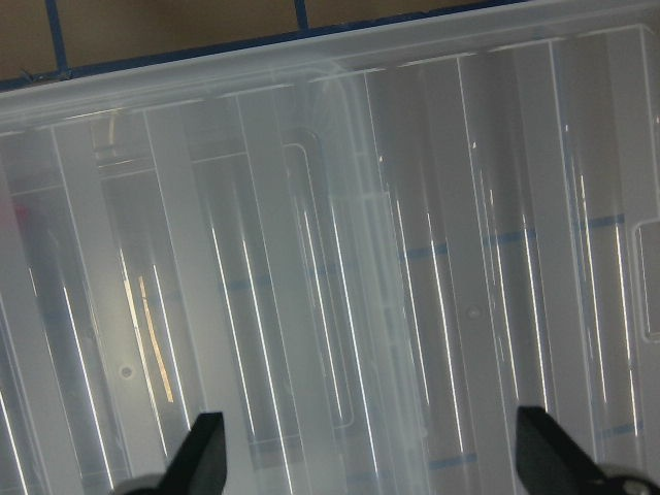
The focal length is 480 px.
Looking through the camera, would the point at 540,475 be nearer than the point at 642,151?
Yes

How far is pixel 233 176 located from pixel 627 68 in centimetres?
26.7

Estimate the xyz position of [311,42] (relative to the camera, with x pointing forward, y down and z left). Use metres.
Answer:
(0.297, -0.127, 0.013)

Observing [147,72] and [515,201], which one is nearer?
[147,72]

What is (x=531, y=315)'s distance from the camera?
0.333 meters

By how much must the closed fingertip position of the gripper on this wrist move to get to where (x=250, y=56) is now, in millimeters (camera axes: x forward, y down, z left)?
(131, -174, 62)

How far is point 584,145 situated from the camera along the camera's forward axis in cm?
31.9

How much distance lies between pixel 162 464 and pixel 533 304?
0.285 meters

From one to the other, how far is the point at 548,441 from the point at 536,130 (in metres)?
0.246

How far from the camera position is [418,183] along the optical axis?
0.322 meters

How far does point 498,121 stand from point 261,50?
0.159 metres

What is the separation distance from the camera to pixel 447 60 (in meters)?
0.310

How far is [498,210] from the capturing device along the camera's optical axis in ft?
1.064

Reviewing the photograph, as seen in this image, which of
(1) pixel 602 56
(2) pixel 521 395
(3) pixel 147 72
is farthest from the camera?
(2) pixel 521 395

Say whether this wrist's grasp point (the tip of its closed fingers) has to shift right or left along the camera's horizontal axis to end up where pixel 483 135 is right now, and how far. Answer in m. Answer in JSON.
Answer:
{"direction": "right", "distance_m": 0.088}

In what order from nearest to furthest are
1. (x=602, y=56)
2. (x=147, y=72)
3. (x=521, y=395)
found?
(x=147, y=72)
(x=602, y=56)
(x=521, y=395)

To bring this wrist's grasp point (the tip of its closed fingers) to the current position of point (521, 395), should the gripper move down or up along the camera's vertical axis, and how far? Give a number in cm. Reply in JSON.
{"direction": "down", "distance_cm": 4.8}

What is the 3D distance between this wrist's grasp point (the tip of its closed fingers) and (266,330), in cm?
18.3

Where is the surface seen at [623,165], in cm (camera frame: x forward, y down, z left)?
(31.9, -5.5, -19.4)

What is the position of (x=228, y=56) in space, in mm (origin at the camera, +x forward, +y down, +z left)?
(285, -114, 62)

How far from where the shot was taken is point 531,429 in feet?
0.439

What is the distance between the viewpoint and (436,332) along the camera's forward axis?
335mm

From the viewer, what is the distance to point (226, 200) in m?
0.321

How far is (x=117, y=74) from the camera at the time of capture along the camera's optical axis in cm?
28.3

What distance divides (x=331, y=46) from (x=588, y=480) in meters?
0.270

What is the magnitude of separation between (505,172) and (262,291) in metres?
0.183

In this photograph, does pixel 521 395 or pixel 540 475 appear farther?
pixel 521 395
